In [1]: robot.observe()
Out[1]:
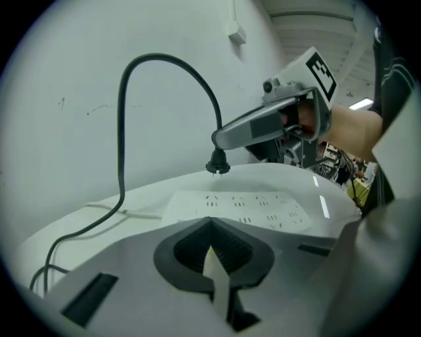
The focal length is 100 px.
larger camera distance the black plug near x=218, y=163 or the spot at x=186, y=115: The spot at x=186, y=115
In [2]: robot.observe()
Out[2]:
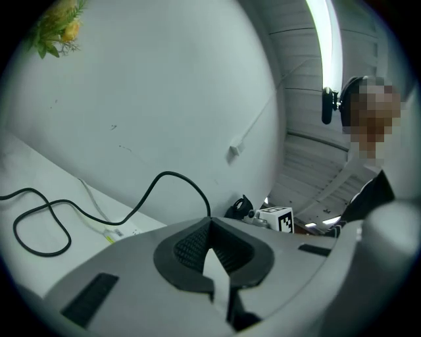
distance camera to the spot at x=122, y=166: 295 mm
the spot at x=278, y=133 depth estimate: 1166 mm
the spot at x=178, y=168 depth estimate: 455 mm
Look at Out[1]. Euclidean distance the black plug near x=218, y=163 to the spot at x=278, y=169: 341 mm
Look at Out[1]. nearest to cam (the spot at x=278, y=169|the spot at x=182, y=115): The spot at x=182, y=115
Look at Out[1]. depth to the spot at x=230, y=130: 107 mm
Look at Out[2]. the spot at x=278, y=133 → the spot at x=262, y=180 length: 708 mm
